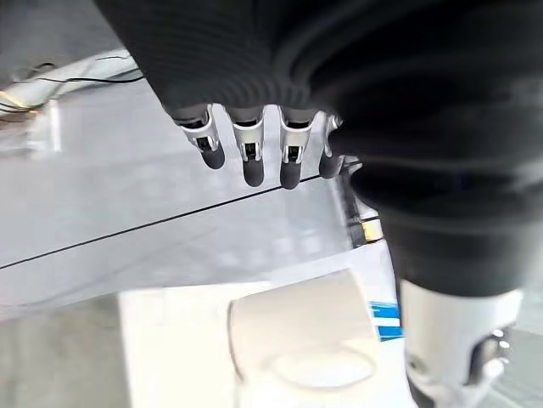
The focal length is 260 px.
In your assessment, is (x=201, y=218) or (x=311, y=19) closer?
(x=311, y=19)

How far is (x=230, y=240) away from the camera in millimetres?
570

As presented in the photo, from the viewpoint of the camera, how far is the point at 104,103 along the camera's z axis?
63.7cm

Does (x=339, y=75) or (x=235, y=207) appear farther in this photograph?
(x=235, y=207)

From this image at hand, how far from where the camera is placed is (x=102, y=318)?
0.146m

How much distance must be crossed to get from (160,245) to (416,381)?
1.834 ft

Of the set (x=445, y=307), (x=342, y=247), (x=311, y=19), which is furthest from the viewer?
(x=342, y=247)

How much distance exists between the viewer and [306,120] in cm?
13.2

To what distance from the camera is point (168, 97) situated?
8.5cm

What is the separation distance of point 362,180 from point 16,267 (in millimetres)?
777

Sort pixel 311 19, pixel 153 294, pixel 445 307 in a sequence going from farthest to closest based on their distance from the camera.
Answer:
pixel 153 294 → pixel 445 307 → pixel 311 19

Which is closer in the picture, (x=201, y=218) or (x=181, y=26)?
(x=181, y=26)

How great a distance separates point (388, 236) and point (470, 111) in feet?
0.134

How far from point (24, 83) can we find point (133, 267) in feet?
1.563

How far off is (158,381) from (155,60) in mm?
148

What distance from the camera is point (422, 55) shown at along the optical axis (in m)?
0.045

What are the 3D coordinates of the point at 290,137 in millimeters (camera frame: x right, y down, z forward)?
(8, -47, 147)

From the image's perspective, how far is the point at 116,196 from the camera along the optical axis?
594 millimetres

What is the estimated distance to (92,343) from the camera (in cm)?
14.0

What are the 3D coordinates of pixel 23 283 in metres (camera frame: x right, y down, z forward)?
(-0.542, 0.131, 0.563)

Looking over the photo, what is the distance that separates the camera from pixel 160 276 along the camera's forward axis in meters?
0.559

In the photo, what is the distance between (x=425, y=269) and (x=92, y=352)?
16.1 centimetres

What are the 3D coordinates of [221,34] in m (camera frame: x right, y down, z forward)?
(-0.012, -0.041, 0.057)
